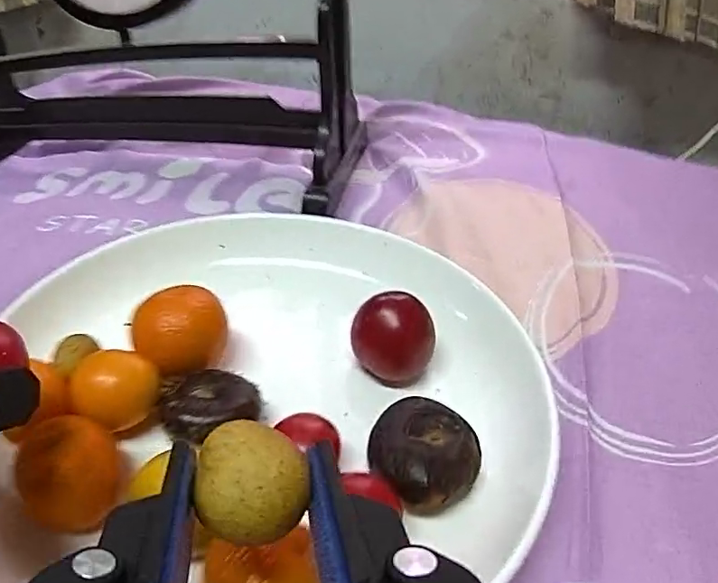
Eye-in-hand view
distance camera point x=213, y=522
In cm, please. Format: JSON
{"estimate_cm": 10.2}
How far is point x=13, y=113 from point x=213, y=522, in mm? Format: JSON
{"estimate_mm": 496}
